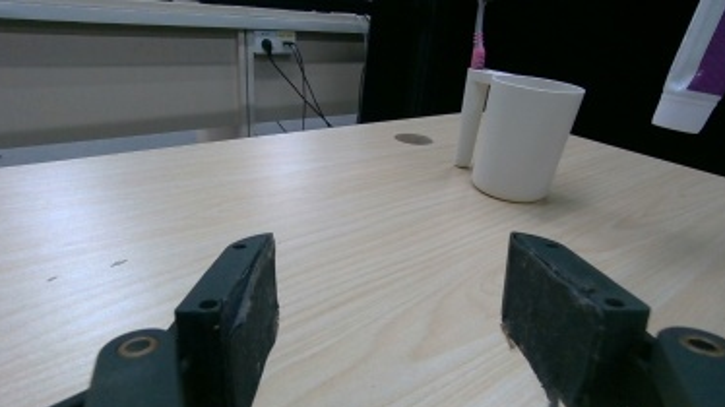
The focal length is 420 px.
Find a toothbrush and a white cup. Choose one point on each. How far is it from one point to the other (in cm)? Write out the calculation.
Toothbrush: at (477, 62), depth: about 39.7 cm
White cup: at (520, 134), depth: about 34.1 cm
Gap in the image plane: about 8.3 cm
Depth gap = 39.7 - 34.1 = 5.6 cm
Distance = sqrt(gap in the image plane^2 + depth gap^2) = sqrt(8.3^2 + 5.6^2) = 10.0 cm
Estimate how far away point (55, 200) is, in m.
0.304
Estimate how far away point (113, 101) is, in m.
1.354
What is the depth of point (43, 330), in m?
0.191
